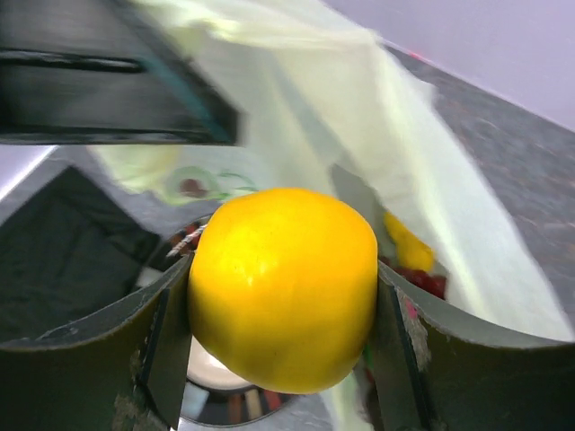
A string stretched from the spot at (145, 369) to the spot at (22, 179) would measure 0.555 m.
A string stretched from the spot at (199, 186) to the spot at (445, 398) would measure 0.216 m.
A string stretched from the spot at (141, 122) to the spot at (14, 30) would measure 0.040 m.
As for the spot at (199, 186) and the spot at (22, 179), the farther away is the spot at (22, 179).
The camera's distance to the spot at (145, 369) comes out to 0.085 m.
